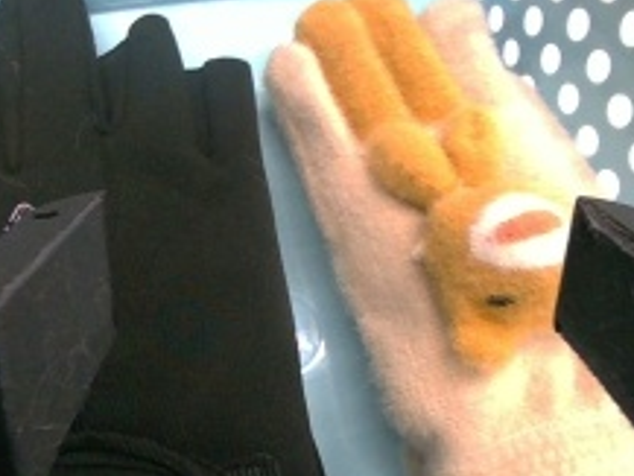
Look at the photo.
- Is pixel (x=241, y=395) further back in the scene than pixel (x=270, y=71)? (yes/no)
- No.
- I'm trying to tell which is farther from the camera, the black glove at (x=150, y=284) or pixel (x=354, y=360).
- Pixel (x=354, y=360).
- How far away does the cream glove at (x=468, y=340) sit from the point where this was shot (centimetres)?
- Approx. 14.6 cm.
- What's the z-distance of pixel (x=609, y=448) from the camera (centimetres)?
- Approx. 14.6 cm.
